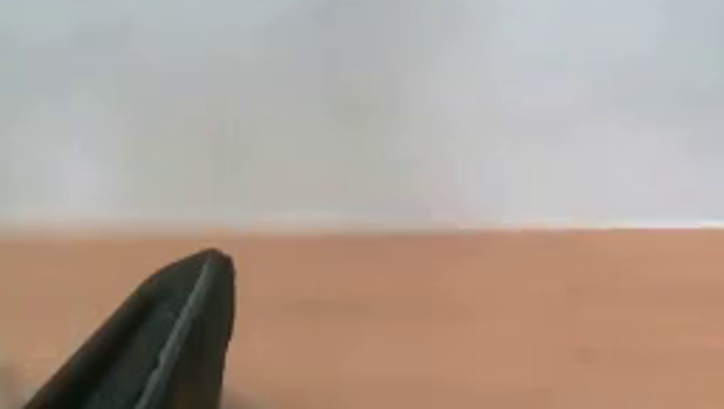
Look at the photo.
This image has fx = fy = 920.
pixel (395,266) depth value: 88 cm.
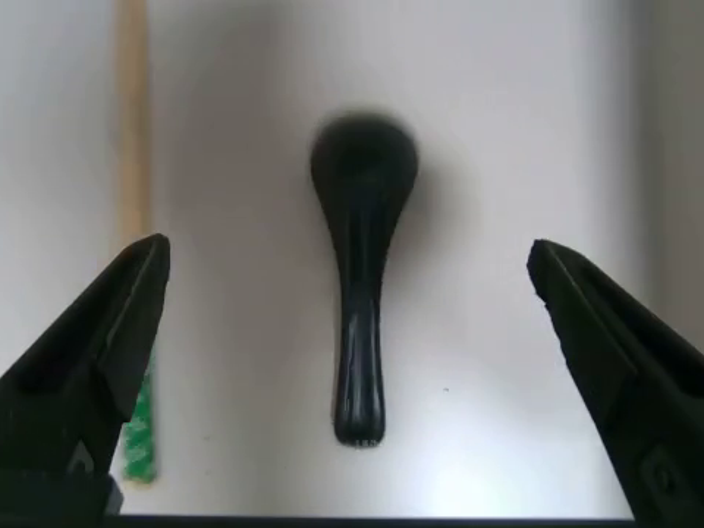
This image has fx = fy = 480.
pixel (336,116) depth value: 23 cm.
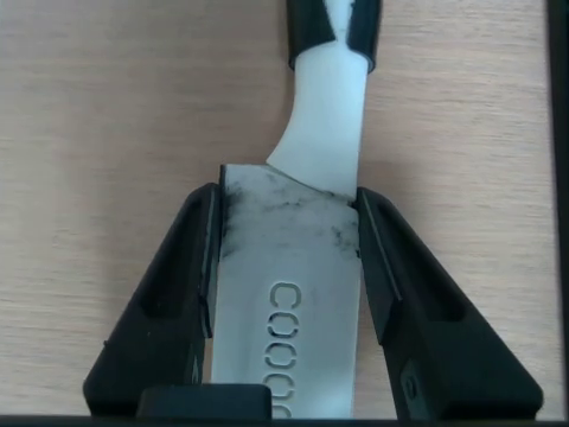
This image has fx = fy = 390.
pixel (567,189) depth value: 15 cm.
